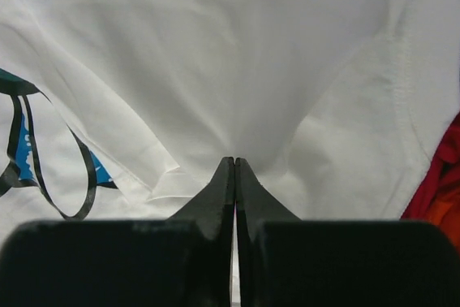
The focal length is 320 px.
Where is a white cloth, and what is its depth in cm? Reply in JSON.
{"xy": [292, 49], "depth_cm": 16.8}
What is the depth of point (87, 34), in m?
0.16
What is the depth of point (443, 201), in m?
0.21
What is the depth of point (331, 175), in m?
0.20
